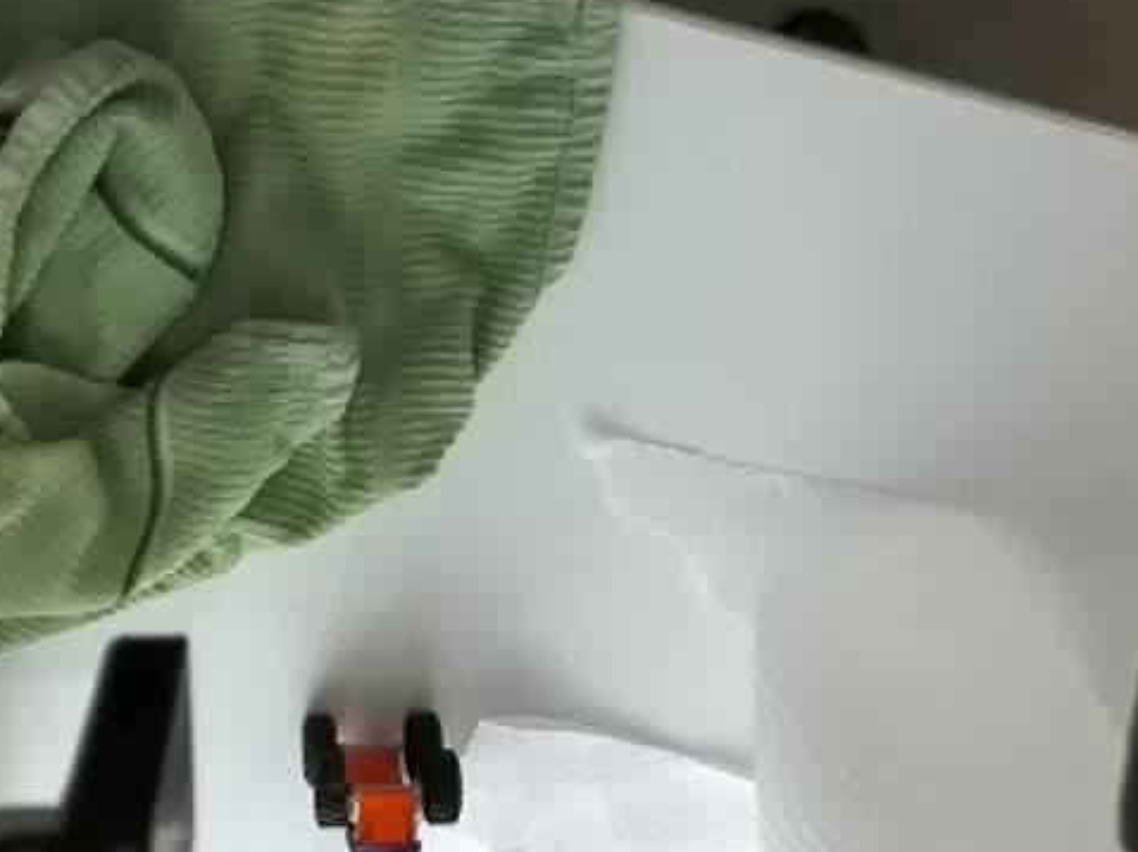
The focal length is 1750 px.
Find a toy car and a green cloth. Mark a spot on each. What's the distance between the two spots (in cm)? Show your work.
Toy car: pixel (384, 786), depth ≈ 62.6 cm
Green cloth: pixel (3, 362), depth ≈ 55.7 cm
Offset in the image plane ≈ 19.2 cm
Depth offset = 62.6 - 55.7 = 6.9 cm
Distance = √(offset in the image plane² + depth offset²) = √(19.2² + 6.9²) = 20.4 cm
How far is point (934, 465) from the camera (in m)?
0.653
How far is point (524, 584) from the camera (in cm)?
65.9
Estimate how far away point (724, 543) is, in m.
0.656
